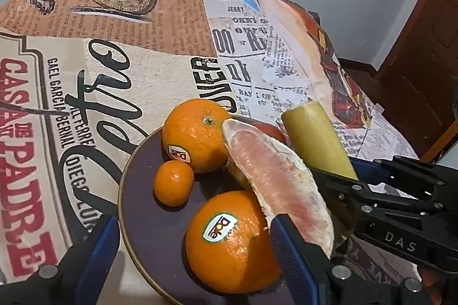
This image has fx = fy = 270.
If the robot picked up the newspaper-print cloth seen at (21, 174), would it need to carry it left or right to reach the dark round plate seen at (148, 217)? right
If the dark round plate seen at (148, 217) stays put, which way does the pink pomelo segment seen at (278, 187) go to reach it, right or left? left
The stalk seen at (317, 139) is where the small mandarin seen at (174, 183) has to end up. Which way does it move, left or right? right
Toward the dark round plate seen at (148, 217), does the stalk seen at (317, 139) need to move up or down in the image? down
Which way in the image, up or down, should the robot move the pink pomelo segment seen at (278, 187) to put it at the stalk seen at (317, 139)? up
